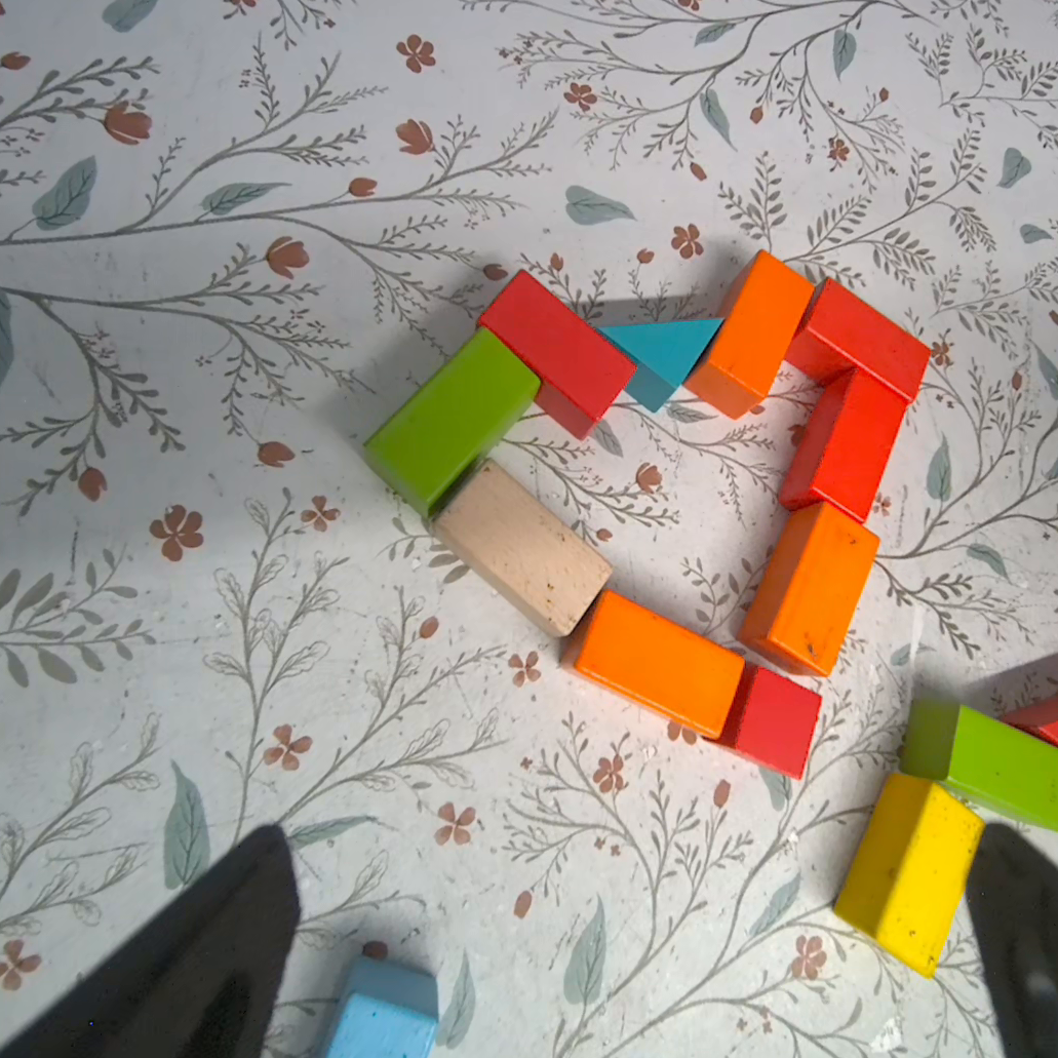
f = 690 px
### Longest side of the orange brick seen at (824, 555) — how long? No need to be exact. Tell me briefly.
The estimate for the length of the orange brick seen at (824, 555) is 0.06m.

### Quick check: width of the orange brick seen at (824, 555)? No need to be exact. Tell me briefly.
In reality, the orange brick seen at (824, 555) is 0.04m wide.

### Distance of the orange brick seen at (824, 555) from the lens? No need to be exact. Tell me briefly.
The depth of the orange brick seen at (824, 555) is 0.28m.

